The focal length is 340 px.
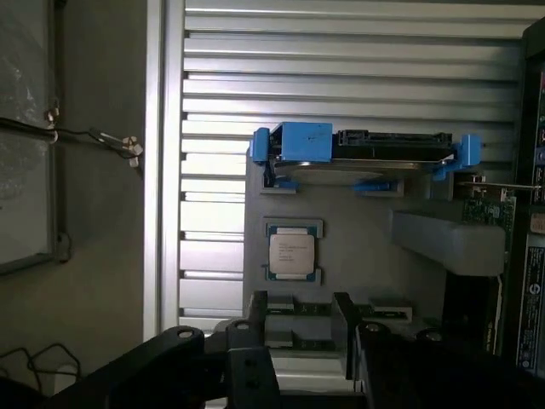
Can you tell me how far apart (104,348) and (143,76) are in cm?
96.4

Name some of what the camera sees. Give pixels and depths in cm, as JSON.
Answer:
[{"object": "cpu", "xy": [291, 251], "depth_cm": 31.6}, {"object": "hard drive", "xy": [366, 150], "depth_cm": 17.7}]

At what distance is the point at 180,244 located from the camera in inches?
13.38

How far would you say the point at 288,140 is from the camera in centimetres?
17.3

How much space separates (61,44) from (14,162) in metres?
0.432

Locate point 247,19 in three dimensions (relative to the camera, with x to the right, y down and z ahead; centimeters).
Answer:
(-2.4, -18.6, 32.7)

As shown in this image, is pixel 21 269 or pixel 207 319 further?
pixel 21 269

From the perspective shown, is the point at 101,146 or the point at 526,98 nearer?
the point at 526,98

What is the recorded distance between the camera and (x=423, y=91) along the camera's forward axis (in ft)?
1.076

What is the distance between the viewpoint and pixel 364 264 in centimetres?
32.8

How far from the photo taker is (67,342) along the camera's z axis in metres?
1.198

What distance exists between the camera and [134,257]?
3.821 feet

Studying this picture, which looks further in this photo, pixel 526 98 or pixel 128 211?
pixel 128 211

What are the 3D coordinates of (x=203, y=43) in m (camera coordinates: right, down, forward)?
(-0.068, -0.163, 0.329)

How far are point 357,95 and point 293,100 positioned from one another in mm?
63

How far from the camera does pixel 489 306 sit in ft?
0.837

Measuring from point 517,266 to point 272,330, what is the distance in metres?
0.243

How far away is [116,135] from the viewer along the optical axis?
3.675 ft
